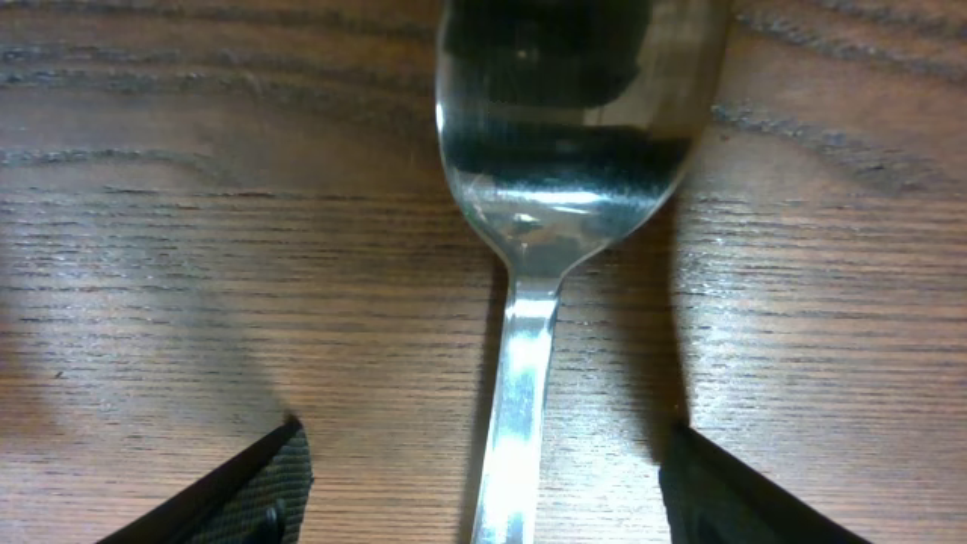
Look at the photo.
wrist view, how much up or down to line the jaws with the slim shiny metal utensil at pixel (576, 77), in mm? Tell me briefly.
Approximately 68 millimeters up.
Looking at the image, is the slim shiny metal utensil at pixel (576, 77) situated on the gripper's left or right? Tell me briefly.
Going by the photo, right.
Tell me how far into the scene the slim shiny metal utensil at pixel (576, 77) sits, measured from the camera. Use mm. Tell me briefly.
Somewhere near 56 millimeters.
